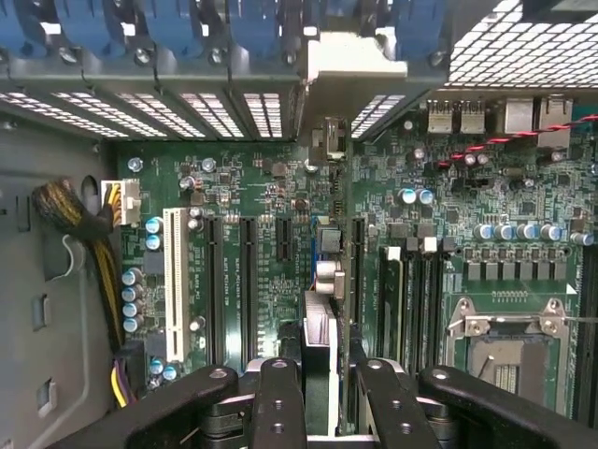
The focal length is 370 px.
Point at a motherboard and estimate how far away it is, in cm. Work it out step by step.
Position in the image: (468, 240)
Opposite edges: (121, 238), (580, 267)
Size in pixels = √((580 - 121)² + (267 - 238)²) = 460 px
Real size ≈ 27.4 cm
Depth = focal length · real size / size in pixels = 370 · 27.4 / 460 = 22.0 cm
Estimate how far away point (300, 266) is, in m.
0.216
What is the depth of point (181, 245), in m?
0.203
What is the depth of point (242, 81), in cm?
10.6
